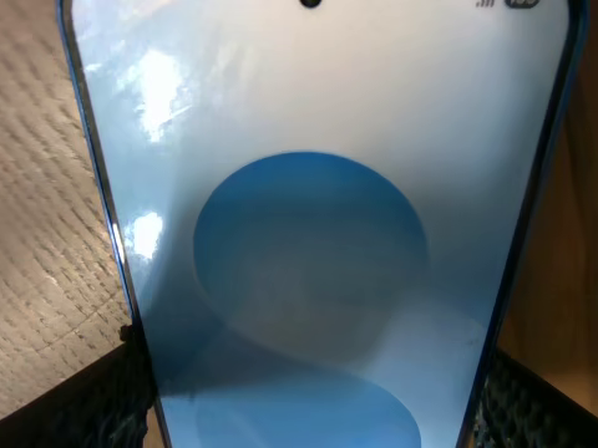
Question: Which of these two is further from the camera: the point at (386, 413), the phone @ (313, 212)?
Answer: the point at (386, 413)

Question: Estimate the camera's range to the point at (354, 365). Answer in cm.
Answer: 8.6 cm

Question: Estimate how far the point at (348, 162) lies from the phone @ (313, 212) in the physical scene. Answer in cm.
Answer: 1.1 cm

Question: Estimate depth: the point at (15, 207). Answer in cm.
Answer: 8.6 cm

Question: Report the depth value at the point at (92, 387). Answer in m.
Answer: 0.073 m

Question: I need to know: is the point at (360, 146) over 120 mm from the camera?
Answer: no

